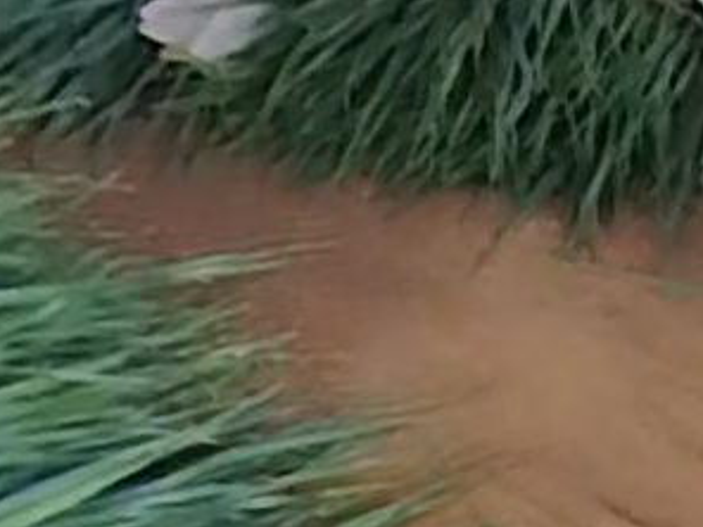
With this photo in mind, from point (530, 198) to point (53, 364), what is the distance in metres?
0.612

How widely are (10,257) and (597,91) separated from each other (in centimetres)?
60.2

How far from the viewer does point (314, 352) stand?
3.672ft

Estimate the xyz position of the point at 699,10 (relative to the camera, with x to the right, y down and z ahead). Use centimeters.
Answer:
(32.6, -23.7, 142.7)

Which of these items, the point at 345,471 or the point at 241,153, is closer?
the point at 345,471

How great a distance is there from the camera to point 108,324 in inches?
41.29

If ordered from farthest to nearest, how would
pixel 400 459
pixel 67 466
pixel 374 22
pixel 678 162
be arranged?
pixel 374 22, pixel 678 162, pixel 400 459, pixel 67 466

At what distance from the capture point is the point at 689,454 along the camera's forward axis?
3.366 feet

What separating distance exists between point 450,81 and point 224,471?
57.5 centimetres

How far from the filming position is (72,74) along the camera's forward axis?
5.310 feet

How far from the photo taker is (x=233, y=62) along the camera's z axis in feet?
5.242

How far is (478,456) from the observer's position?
99.9cm

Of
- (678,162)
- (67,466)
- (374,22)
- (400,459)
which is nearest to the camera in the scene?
(67,466)

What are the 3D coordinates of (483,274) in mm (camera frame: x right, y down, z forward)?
(109, 9, 1268)

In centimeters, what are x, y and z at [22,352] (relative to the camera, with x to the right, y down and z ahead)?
(-20.9, 5.7, 99.3)

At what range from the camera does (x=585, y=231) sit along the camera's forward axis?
129.4 centimetres

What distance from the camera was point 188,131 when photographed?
1540mm

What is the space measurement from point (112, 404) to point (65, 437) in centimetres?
4.9

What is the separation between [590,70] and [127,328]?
0.564 metres

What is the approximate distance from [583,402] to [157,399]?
1.010 feet

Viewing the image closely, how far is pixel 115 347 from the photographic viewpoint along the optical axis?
1.040 m

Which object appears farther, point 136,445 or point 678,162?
point 678,162

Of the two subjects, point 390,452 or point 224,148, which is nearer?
point 390,452
